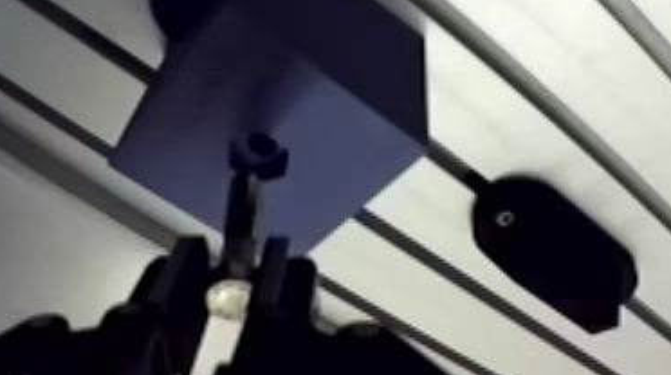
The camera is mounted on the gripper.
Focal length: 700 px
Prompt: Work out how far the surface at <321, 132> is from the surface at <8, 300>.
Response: 26.9 cm

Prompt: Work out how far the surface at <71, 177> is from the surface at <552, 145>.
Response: 22.4 cm

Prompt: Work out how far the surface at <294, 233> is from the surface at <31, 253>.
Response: 18.8 cm

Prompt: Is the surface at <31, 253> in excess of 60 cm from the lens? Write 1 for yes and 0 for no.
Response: 0

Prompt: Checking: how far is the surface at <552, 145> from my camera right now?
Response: 28.4 cm

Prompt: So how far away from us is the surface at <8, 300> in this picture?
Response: 37.4 cm

